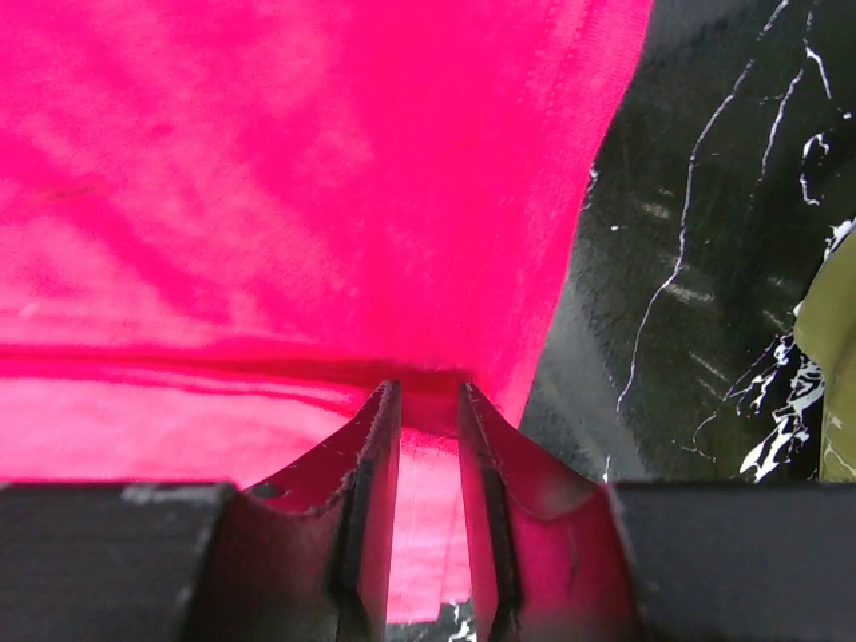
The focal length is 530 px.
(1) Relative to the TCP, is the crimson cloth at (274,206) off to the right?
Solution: No
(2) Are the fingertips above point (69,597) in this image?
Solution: Yes
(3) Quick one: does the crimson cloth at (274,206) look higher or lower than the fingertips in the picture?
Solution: Higher
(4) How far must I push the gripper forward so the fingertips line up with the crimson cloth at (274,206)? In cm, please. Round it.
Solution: 2 centimeters
